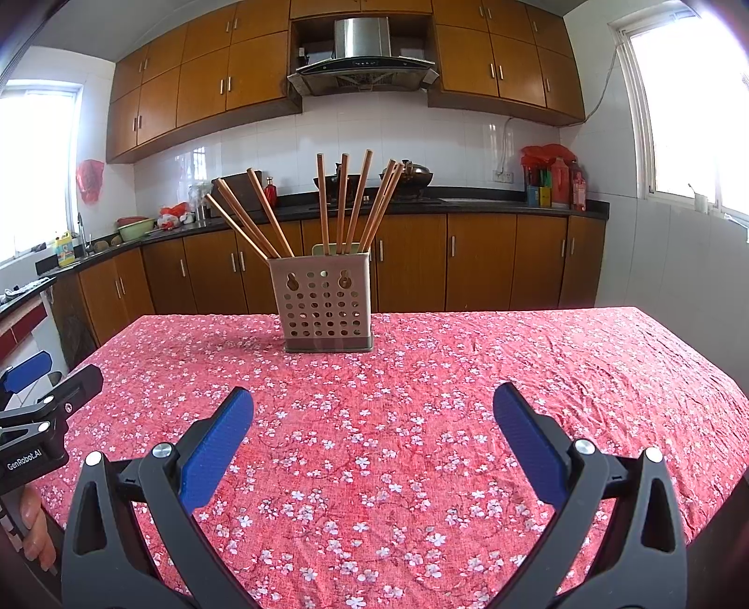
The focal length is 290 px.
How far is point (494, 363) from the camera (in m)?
0.36
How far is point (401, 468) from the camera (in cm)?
22.0
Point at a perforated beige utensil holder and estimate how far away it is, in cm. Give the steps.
Pixel: (321, 293)
Edges: (277, 306), (370, 302)
Apparent span = √((370 − 277)² + (306 − 302)²) = 93 px
Actual span ≈ 12.6 cm
Depth = focal length × actual span / apparent span = 290 × 12.6 / 93 = 39.3 cm
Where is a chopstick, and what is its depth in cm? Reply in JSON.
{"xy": [349, 237], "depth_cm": 33.9}
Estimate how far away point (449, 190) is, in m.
1.87
